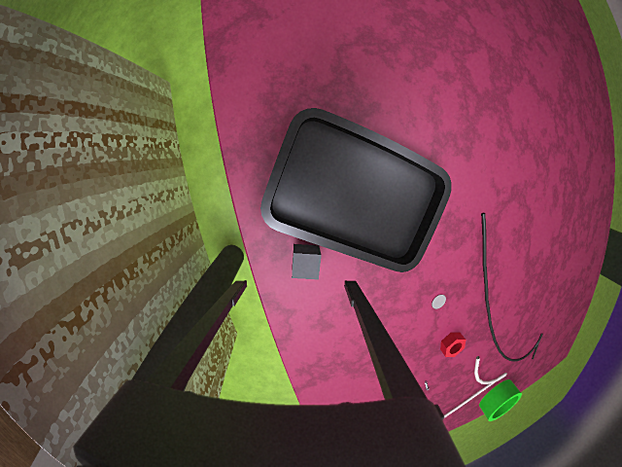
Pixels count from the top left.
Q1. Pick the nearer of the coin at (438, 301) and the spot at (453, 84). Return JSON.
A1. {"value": "spot at (453, 84)"}

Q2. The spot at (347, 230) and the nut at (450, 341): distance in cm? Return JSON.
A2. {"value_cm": 21.6}

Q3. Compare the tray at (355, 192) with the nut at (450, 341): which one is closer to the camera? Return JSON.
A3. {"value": "tray"}

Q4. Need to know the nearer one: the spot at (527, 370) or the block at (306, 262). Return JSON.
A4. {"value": "block at (306, 262)"}

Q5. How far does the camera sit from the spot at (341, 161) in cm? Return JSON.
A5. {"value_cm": 20.5}

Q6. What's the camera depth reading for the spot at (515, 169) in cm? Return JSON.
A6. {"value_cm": 21.8}

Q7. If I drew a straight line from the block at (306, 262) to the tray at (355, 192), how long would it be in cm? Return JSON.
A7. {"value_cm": 7.5}

